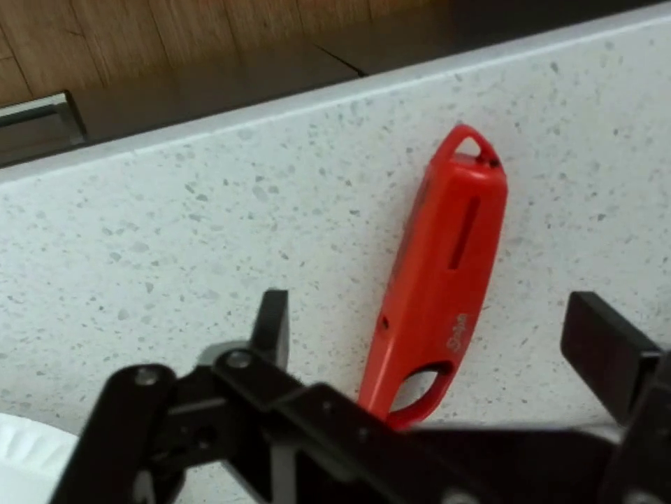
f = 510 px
Q: Which is further off, the point at (559, 330) or the counter seen at (156, 232)? Answer in JSON.
A: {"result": "point at (559, 330)"}
Q: How much distance lies between the lighter seen at (446, 265) and the counter seen at (156, 232), point to point (centimeters)? Answer in JSON.
A: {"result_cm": 11.5}
Q: camera to the point at (179, 213) distance pls
Measure in centimeters. Answer in JSON.
A: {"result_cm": 20.1}
Q: Is the point at (138, 339) less than 50 centimetres away from where the picture was taken? Answer in JSON.
A: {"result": true}
Q: Would you say the lighter seen at (446, 265) or the point at (139, 462) is farther from the camera? Answer in JSON.
A: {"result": "lighter seen at (446, 265)"}
Q: How far do you reckon the point at (559, 330) is from the point at (138, 339) (centimeters)? Answer in JSON.
A: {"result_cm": 20.0}
